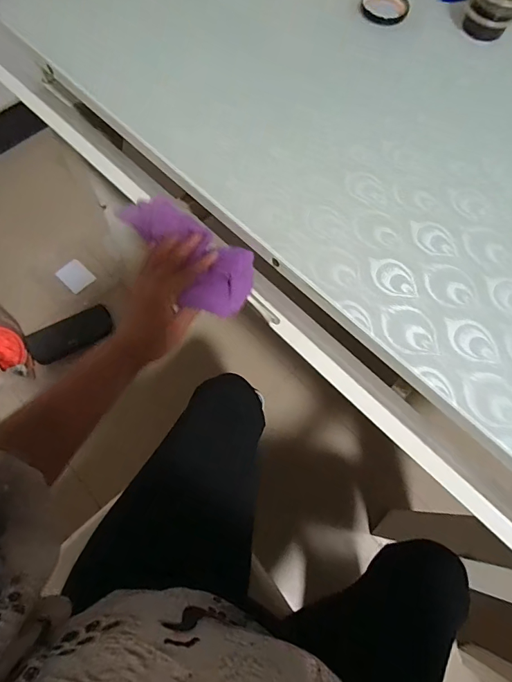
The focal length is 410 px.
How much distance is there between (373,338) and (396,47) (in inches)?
18.00

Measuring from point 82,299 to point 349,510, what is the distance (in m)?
0.953

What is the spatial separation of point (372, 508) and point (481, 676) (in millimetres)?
358

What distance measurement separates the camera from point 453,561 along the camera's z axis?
2.112 feet

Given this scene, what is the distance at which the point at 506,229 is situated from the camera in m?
0.445

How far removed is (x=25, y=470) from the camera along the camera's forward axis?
34.3cm

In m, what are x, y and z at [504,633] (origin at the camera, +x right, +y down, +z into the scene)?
(0.530, 0.625, 0.919)

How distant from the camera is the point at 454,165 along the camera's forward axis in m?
0.485

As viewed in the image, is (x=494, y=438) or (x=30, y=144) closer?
(x=494, y=438)

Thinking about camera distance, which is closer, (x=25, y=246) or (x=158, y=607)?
(x=158, y=607)

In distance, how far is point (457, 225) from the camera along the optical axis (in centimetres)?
44.4

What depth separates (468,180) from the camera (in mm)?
468

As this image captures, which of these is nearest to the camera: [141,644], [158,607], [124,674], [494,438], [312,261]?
[124,674]

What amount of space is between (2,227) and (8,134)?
33.7 centimetres

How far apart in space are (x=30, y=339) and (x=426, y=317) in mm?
1085

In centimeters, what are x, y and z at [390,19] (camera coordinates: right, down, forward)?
(18.6, -44.8, 56.9)

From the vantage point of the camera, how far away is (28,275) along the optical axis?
4.351ft

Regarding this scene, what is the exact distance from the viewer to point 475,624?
0.967m

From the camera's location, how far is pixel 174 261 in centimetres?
44.2

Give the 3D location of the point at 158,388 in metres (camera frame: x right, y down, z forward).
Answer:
(-0.275, 0.131, 1.135)

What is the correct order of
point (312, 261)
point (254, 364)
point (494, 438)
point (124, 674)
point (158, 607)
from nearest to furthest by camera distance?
point (124, 674), point (158, 607), point (494, 438), point (312, 261), point (254, 364)

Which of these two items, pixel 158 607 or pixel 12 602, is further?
pixel 158 607

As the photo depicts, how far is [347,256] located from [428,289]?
0.086 meters
